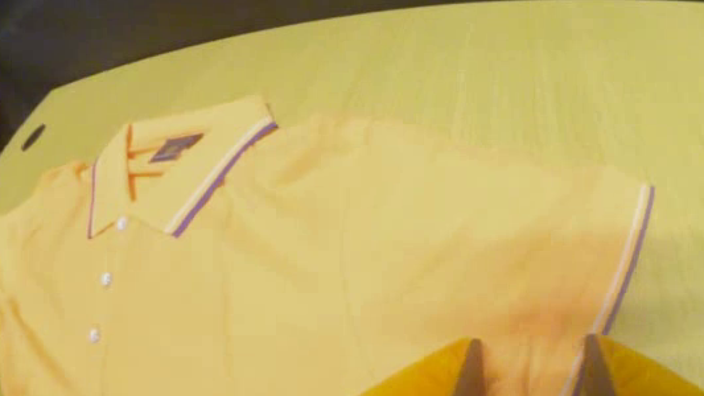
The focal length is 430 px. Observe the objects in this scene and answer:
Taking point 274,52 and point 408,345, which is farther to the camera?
point 274,52

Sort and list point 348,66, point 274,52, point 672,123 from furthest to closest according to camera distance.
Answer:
point 274,52 → point 348,66 → point 672,123

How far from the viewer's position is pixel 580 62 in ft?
0.81

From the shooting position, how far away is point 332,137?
266 millimetres

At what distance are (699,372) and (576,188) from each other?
11.1 centimetres

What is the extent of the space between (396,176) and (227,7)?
0.38 metres

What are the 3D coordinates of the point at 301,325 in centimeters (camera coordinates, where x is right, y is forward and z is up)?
(-2.6, 17.9, -6.1)

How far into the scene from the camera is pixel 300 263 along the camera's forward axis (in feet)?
0.67

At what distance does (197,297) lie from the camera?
0.660ft

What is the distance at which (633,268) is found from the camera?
0.453ft

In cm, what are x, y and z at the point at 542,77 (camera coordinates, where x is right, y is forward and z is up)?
(12.1, 24.6, 9.1)

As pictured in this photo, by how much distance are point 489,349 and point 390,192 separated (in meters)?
0.10

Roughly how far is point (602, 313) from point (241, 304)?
6.34 inches

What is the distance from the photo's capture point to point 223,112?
322 mm

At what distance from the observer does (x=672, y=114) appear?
0.18 m

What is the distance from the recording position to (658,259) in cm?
13.6

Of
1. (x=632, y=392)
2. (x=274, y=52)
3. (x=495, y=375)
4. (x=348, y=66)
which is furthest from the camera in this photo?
(x=274, y=52)

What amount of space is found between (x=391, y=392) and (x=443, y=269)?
0.08 m

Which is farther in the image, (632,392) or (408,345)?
(408,345)

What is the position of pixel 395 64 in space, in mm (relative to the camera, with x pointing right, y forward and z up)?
(29, 313, 116)

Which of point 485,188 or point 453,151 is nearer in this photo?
point 485,188

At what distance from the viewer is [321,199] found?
22.8 centimetres
